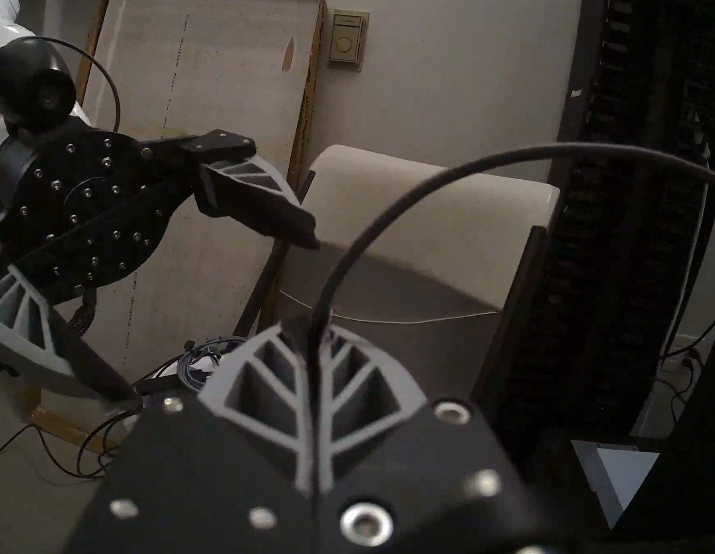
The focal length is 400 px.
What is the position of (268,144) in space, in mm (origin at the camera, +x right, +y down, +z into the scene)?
(-203, -304, 878)

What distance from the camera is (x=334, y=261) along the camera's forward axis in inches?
43.07

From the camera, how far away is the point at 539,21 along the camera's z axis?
2.749ft

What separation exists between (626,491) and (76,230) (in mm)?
972

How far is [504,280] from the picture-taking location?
0.631 m

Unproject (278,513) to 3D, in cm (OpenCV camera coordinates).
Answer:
(-1.1, 3.5, 5.8)

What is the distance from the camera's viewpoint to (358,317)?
1146mm

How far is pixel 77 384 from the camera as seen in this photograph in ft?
0.333

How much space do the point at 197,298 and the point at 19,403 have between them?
70.0cm

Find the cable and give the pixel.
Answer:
(529, 151)

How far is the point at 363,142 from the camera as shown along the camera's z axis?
979mm

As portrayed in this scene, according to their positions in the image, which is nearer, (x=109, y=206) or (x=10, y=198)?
(x=10, y=198)

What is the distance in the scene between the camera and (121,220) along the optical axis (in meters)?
0.176

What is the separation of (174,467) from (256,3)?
1.034 m

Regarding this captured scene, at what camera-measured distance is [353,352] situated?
0.102m

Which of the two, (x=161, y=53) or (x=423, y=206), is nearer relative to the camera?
(x=423, y=206)

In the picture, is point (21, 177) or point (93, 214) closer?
point (21, 177)

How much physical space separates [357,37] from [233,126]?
1.211 feet
